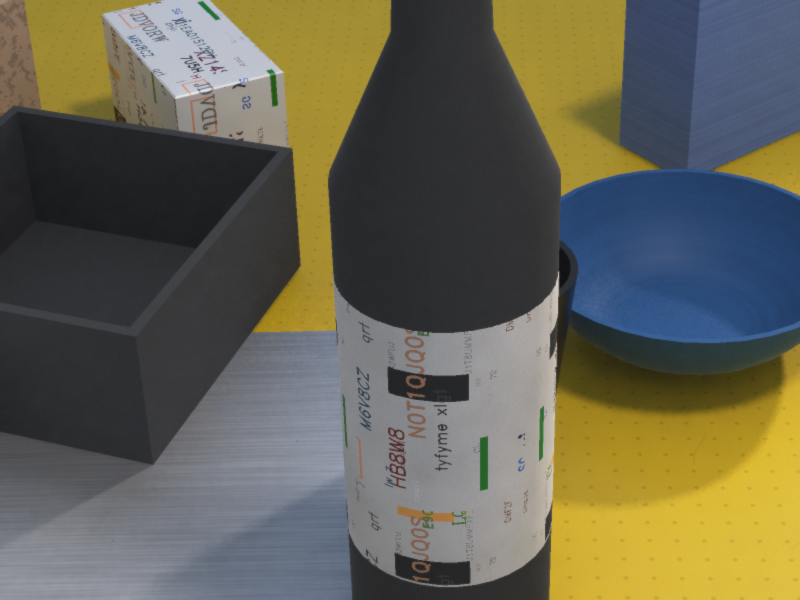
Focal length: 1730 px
Is the camera more than 400 millimeters away from pixel [697, 126]? Yes or no? Answer: Yes.
Is the camera more than 1700 millimeters away from the box located at [193, 73]? Yes or no? Answer: No.
Is the camera more than 400 millimeters away from pixel [396, 115]? Yes or no? Answer: Yes.
Is the camera more than 1000 millimeters away from the bowl located at [685, 269]? Yes or no? Answer: No.
Is the camera more than 500 millimeters away from the bin located at [111, 259]? Yes or no? Answer: Yes.
Is the camera more than 2000 millimeters away from pixel [611, 119]? Yes or no? Answer: No.
between pixel [97, 424] and pixel [233, 43] which is further from camera Answer: Pixel [233, 43].
Camera-to-pixel [55, 113] range? Answer: About 865 millimeters.
